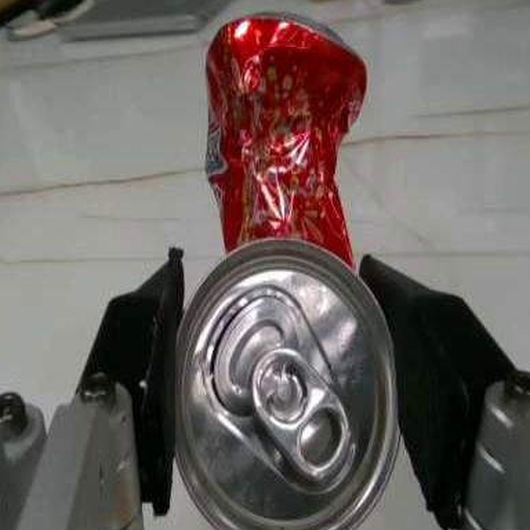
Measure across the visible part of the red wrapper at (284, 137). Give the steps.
Actual span ≈ 4.4 cm
Opposite edges: (208, 132), (338, 142)
Span in pixels = √((338 − 208)² + (142 − 132)²) = 130 px
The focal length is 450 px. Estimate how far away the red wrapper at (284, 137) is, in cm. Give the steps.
Distance = focal length × actual span / span in pixels = 450 × 4.4 / 130 = 15.2 cm
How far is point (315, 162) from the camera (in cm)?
14.7
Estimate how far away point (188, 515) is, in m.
0.195
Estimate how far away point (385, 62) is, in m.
0.443
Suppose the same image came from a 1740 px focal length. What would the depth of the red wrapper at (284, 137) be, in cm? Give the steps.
Distance = focal length × actual span / span in pixels = 1740 × 4.4 / 130 = 58.9 cm
